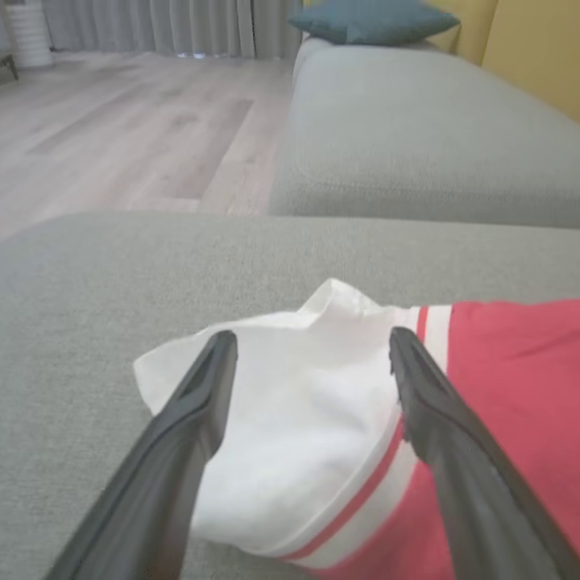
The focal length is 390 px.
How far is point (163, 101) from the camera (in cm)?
200.6
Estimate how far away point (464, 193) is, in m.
0.494
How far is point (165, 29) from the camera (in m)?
3.015
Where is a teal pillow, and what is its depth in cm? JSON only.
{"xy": [387, 22], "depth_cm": 132.7}
